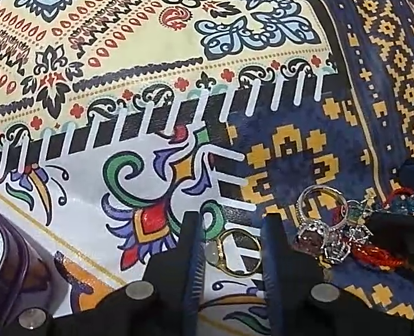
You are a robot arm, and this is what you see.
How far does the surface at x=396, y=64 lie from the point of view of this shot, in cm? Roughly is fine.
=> 15 centimetres
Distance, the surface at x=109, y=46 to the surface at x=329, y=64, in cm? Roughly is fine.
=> 9 centimetres
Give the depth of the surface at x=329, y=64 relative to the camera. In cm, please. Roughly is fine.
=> 14 centimetres
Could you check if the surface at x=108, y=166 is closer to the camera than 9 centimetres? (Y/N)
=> N
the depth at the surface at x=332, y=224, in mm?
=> 131 millimetres
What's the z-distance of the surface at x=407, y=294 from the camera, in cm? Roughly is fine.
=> 12 centimetres
